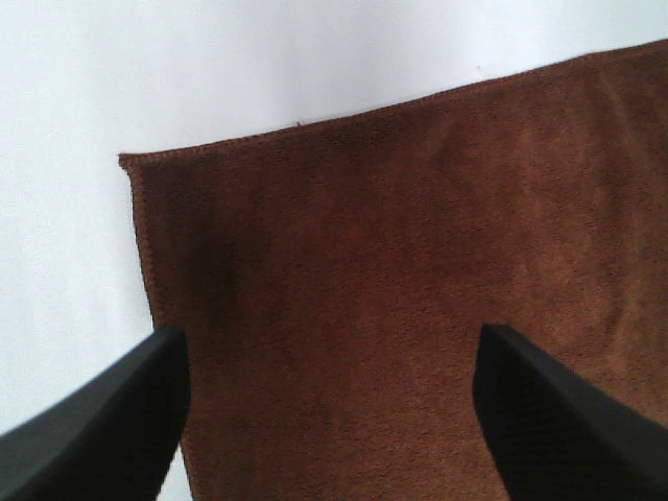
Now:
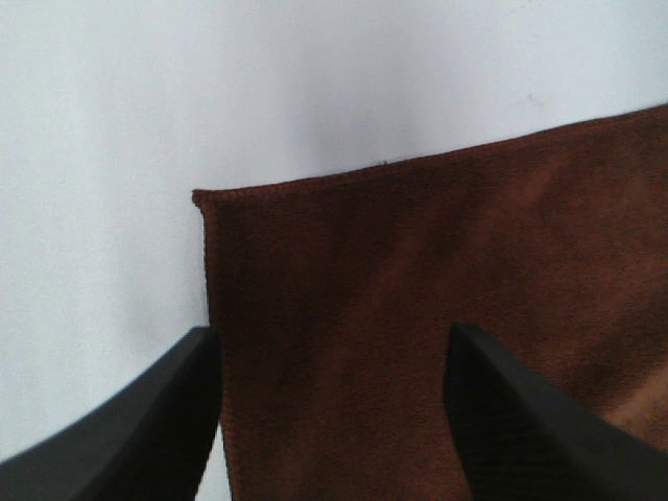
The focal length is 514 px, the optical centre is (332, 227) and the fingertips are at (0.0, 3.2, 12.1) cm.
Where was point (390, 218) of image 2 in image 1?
[304, 174]
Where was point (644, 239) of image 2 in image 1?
[531, 185]
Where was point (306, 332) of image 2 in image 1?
[233, 278]
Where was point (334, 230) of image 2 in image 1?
[253, 185]
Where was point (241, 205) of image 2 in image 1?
[165, 166]
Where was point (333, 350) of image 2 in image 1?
[260, 291]
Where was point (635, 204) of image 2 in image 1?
[523, 154]
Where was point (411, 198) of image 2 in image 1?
[322, 156]
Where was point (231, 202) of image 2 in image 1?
[156, 164]
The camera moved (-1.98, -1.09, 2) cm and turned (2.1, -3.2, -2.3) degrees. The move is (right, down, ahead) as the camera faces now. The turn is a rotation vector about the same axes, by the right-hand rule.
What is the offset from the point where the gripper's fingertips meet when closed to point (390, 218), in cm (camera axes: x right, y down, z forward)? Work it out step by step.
Match in image 1: (304, 174)
Lens distortion: small
Corrected for the turn = (304, 174) rotated by (-2.1, 3.2, 2.3) degrees = (335, 193)
Shift in x = 335 - 390 = -55 px
Pixels from centre = 335 - 332 = 3 px
Depth = (focal length * move right - pixels from centre * move ahead) / shift = (514 * (-1.98) - 3 * 2) / (-55) = (-1017.72 - 6) / (-55) = -1023.72 / (-55) = 18.6 cm
Right of the camera = (x - centre x) * depth / focal length = (390 - 332) * 18.6 / 514 = 2.1 cm
Down from the camera = (y - centre y) * depth / focal length = (218 - 227) * 18.6 / 514 = -0.3 cm
Offset = (right, down, depth) - fingertips = (2.1, -0.3, 18.6) - (0.0, 3.2, 12.1) = (2.1, -3.5, 6.5) cm
Between the fingers? no
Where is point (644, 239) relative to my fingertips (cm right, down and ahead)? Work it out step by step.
Match in image 1: (531, 185)
Lens distortion: small
Corrected for the turn = (531, 185) rotated by (-2.1, 3.2, 2.3) degrees = (566, 212)
Shift in x = 566 - 644 = -78 px
Pixels from centre = 566 - 332 = 234 px
Depth = (focal length * move right - pixels from centre * move ahead) / shift = (514 * (-1.98) - 234 * 2) / (-78) = (-1017.72 - 468) / (-78) = -1485.72 / (-78) = 19.0 cm
Right of the camera = (x - centre x) * depth / focal length = (644 - 332) * 19.0 / 514 = 11.5 cm
Down from the camera = (y - centre y) * depth / focal length = (239 - 227) * 19.0 / 514 = 0.4 cm
Offset = (right, down, depth) - fingertips = (11.5, 0.4, 19.0) - (0.0, 3.2, 12.1) = (11.5, -2.8, 6.9) cm
Between the fingers? no
